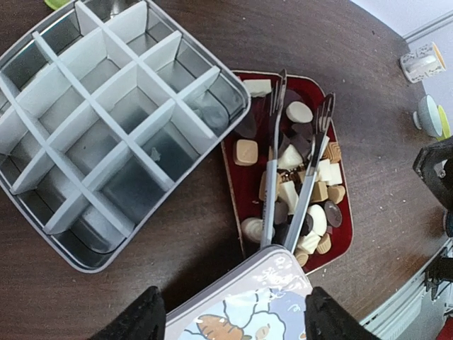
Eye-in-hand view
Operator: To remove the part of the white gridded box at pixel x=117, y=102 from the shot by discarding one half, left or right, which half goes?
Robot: Left.
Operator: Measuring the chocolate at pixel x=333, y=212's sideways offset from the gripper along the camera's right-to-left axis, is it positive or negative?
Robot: Negative.
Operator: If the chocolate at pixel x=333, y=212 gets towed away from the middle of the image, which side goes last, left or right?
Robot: Left.
